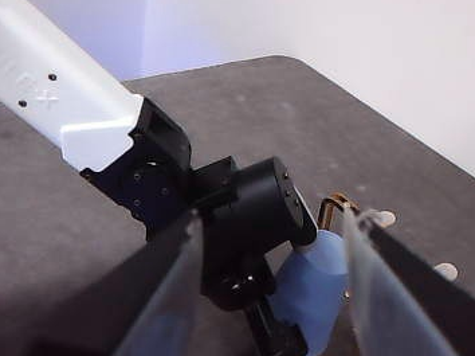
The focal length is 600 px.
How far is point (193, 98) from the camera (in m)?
1.018
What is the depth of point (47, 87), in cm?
38.8
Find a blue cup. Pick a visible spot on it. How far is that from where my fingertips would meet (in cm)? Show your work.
Where the fingertips would meet: pixel (289, 254), depth ≈ 12.3 cm
Blue cup: pixel (314, 273), depth ≈ 48.6 cm
Forward = object depth - fingertip depth = 48.6 - 12.3 = 36.3 cm
Right of the fingertips ≈ 2.3 cm
Down from the fingertips ≈ 10.2 cm
Distance = sqrt(forward^2 + right^2 + down^2) = sqrt(36.3^2 + 2.3^2 + 10.2^2) = 37.8 cm
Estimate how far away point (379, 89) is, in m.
1.070
